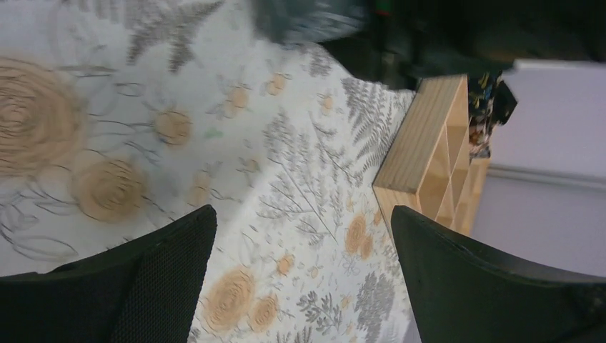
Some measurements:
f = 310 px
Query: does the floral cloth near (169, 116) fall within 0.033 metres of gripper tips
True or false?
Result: False
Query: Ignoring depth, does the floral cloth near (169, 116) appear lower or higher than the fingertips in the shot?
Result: Higher
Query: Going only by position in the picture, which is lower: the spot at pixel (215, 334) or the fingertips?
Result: The spot at pixel (215, 334)
